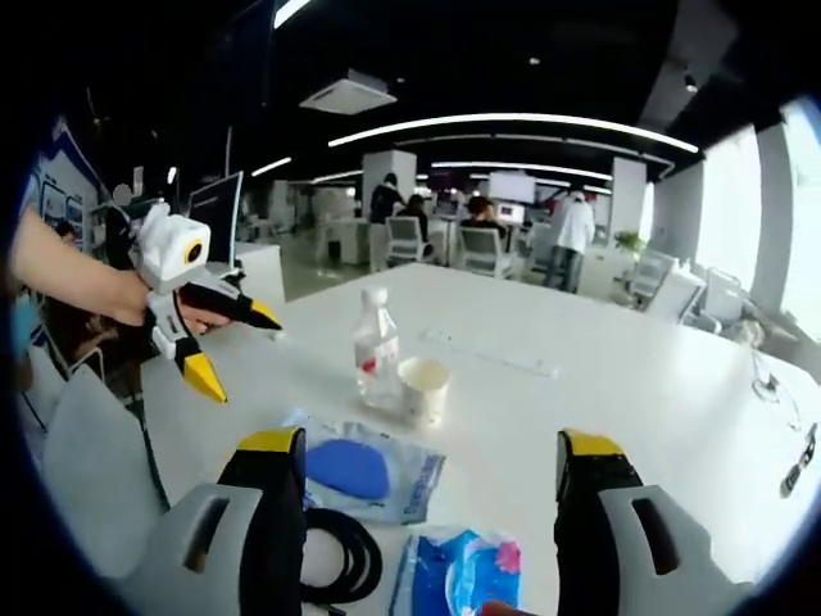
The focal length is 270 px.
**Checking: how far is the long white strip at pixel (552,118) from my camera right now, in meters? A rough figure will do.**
2.91 meters

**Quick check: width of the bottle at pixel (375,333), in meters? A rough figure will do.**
0.06 meters

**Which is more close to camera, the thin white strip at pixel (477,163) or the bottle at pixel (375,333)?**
the bottle

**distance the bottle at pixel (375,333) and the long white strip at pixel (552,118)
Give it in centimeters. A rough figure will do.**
433 centimeters

